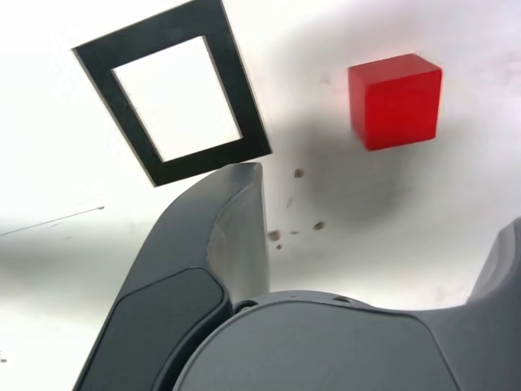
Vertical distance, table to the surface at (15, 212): 0 in
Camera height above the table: 8 in
